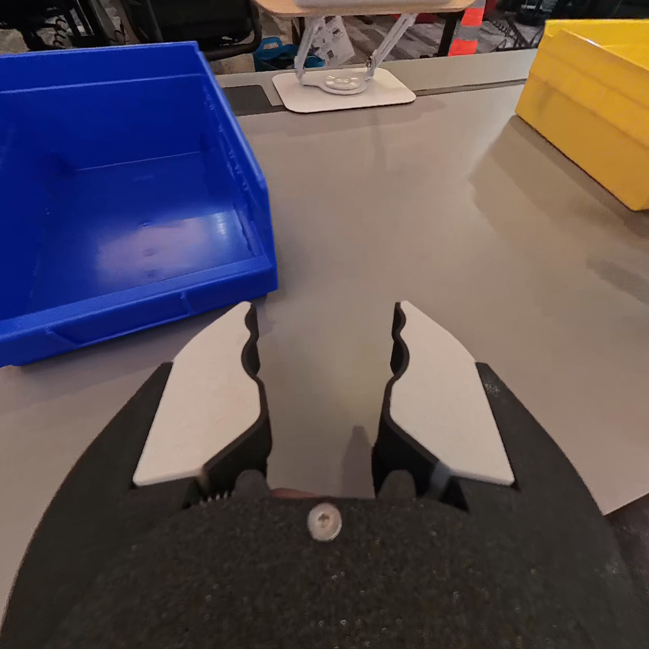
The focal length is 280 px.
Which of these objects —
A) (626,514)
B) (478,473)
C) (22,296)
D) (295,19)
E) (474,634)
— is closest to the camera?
(474,634)

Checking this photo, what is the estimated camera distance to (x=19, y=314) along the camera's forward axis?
22.6cm

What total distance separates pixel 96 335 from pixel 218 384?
0.535 feet

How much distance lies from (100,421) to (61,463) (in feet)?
0.091

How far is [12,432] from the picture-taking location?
0.185 meters

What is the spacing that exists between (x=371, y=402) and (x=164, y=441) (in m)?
0.151

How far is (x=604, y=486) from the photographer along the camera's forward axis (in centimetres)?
16.9

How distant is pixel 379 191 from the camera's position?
0.336m

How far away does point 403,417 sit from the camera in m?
0.071

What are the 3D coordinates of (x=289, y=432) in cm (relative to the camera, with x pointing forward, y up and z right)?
(18.6, -7.1, -2.2)

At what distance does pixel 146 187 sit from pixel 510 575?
41.7 centimetres

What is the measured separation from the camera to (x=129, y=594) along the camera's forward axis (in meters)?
0.042

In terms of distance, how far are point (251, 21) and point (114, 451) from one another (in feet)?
6.316

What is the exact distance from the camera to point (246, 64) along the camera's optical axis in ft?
8.023

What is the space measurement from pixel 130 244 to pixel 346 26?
4358 mm

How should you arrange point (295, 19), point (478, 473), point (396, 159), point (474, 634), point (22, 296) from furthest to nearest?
point (295, 19) > point (396, 159) > point (22, 296) > point (478, 473) > point (474, 634)

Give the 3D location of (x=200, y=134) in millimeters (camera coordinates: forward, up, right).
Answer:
(359, 237, -154)

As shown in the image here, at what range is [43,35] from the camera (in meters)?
2.085

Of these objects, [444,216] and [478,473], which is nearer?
[478,473]

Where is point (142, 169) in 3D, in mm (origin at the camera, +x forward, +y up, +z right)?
(350, 187, -219)

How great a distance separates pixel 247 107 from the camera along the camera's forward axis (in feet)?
1.492

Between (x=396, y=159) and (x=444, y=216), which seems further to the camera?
(x=396, y=159)

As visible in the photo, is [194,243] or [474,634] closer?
[474,634]
